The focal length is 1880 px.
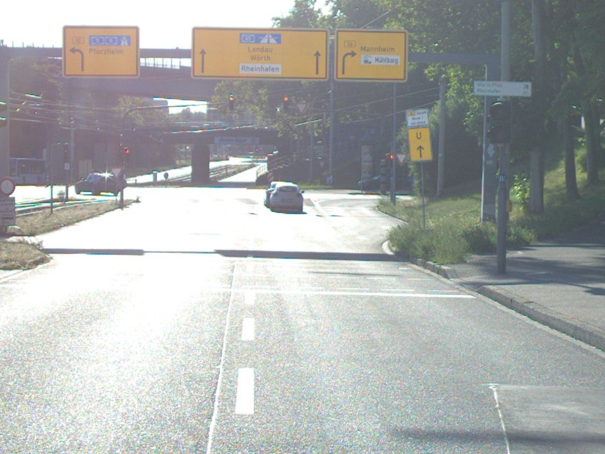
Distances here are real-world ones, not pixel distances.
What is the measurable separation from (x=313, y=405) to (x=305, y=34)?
49578 millimetres

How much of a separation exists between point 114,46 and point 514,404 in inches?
1960

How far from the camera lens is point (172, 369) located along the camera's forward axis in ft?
50.2

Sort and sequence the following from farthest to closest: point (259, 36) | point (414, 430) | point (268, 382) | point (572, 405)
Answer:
point (259, 36) → point (268, 382) → point (572, 405) → point (414, 430)

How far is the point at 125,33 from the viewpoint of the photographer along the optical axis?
61.9m

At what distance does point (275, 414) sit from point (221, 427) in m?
0.81

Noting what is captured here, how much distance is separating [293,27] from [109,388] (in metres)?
48.6

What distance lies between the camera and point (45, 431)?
1135 centimetres

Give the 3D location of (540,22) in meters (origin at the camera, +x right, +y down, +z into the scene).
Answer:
(9.27, -7.91, 72.86)

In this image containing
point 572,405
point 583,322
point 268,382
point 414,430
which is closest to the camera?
point 414,430

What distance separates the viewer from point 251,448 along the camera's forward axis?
35.2ft

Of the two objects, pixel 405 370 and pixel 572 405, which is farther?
pixel 405 370

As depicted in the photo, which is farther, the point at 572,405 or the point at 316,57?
the point at 316,57

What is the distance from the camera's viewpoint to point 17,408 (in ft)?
40.8

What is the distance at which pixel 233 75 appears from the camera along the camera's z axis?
203 ft

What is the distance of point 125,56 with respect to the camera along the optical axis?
203 ft

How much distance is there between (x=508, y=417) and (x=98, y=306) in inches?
440

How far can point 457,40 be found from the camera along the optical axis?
7274 centimetres

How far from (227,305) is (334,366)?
301 inches

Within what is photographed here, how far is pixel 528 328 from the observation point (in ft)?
68.5

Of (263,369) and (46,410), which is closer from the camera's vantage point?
(46,410)

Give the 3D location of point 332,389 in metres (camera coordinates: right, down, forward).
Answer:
(0.23, 1.20, 14.06)

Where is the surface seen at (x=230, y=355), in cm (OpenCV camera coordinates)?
(-63, 112, 1656)
